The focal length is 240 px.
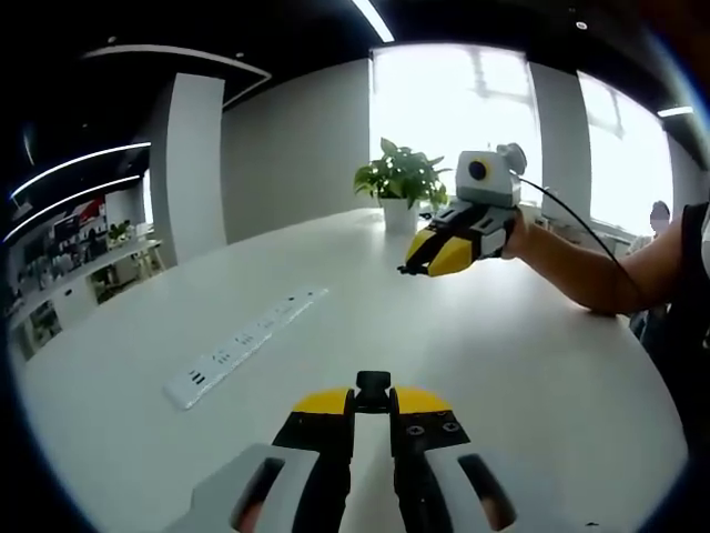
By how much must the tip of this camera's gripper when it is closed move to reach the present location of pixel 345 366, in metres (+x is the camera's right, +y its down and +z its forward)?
(-0.018, 0.039, 0.104)

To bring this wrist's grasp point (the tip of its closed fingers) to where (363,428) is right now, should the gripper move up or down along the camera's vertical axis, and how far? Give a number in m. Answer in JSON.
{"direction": "down", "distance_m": 0.067}

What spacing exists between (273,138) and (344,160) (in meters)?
0.988

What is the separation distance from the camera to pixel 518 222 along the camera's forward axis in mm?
235

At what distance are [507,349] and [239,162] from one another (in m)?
3.336

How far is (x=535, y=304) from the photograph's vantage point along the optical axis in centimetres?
32.4

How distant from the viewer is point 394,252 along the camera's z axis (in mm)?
608

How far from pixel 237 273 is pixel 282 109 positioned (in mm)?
2614

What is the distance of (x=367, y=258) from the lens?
22.50 inches

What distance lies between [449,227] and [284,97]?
292.5 centimetres

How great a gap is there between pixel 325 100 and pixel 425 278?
8.155 feet

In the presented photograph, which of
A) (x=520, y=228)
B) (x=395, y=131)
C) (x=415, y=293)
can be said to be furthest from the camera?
(x=395, y=131)

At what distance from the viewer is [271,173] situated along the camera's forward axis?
2433 millimetres

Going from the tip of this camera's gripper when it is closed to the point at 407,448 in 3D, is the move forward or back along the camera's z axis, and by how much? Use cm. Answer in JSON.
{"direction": "back", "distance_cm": 6.8}

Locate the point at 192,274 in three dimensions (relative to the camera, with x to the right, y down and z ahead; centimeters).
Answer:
(-46.1, -1.2, 50.2)

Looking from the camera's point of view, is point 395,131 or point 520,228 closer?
point 520,228

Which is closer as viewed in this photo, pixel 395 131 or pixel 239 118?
pixel 395 131

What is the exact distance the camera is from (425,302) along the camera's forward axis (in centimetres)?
35.4

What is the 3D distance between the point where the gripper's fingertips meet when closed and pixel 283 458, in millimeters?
78

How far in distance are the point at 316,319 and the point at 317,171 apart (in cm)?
234.0

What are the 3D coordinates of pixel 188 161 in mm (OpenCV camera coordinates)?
(-1680, -1112, 1536)

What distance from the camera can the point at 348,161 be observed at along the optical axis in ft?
7.080

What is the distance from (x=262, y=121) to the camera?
220.1 centimetres

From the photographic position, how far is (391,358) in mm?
240

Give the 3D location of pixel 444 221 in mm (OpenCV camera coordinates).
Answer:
(85, -62, 238)

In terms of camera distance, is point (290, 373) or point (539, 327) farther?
point (539, 327)

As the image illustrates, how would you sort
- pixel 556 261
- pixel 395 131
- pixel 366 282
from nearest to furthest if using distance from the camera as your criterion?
pixel 556 261, pixel 366 282, pixel 395 131
